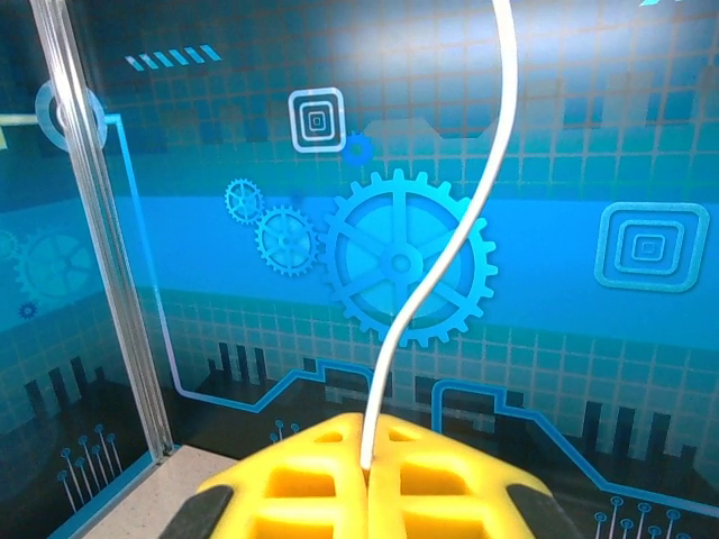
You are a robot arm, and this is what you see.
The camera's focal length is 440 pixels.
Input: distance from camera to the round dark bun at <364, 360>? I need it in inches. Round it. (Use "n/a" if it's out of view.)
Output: n/a
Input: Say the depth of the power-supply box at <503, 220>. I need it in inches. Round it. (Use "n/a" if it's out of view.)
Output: n/a
